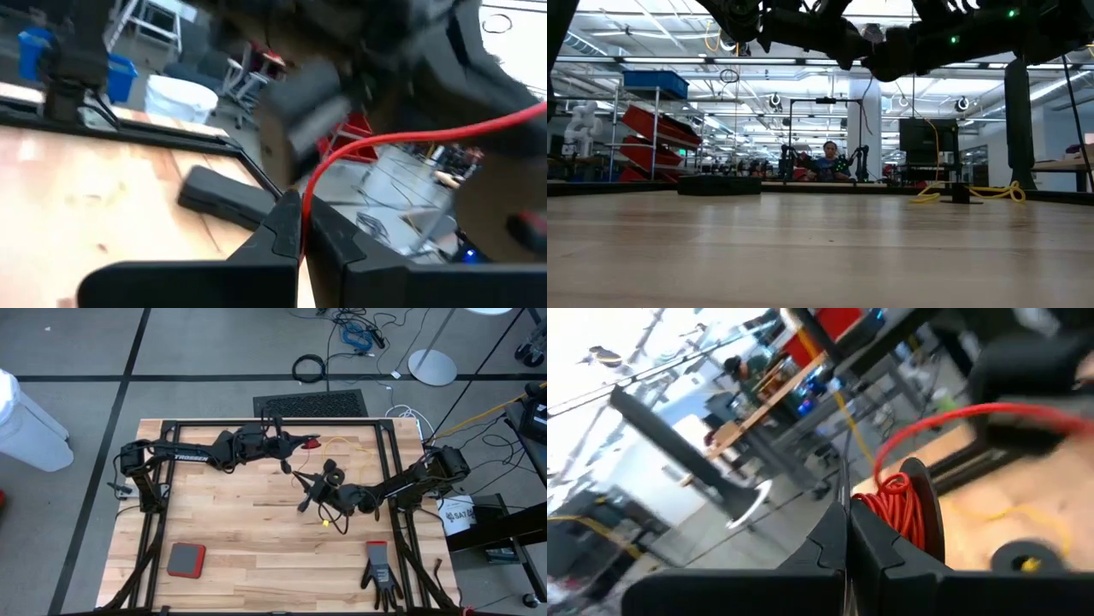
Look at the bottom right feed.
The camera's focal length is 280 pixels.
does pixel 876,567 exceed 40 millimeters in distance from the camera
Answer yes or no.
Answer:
Yes
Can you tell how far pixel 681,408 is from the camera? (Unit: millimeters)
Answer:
Approximately 4397 millimeters.
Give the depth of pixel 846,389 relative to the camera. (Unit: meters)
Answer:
Around 0.876 meters.
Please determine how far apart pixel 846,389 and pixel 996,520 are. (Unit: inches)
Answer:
I'd say 24.0 inches.
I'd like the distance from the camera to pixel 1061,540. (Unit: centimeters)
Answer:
Approximately 31.0 centimeters.
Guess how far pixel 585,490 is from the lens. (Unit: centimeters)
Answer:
About 210.2 centimeters from the camera.
